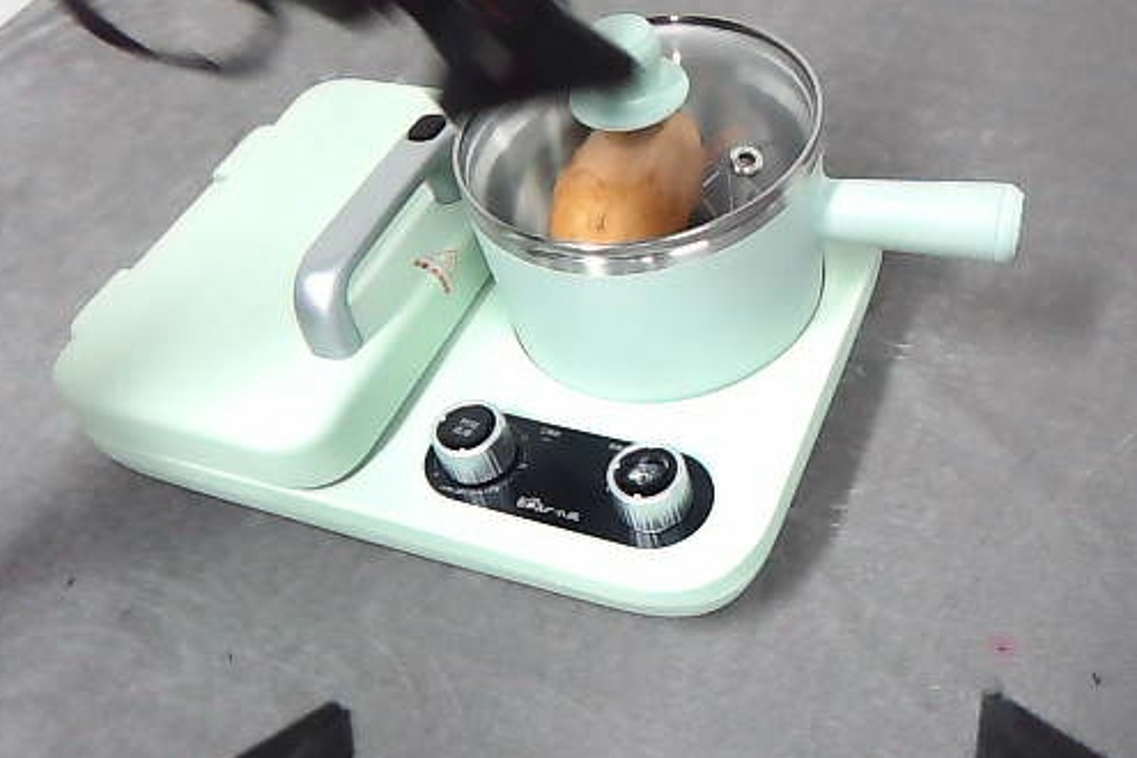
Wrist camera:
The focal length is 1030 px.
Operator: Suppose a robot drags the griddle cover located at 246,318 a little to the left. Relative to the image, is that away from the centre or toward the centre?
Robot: away from the centre
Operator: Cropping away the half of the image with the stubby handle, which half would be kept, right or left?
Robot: left
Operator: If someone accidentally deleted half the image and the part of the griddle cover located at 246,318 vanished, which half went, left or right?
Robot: left
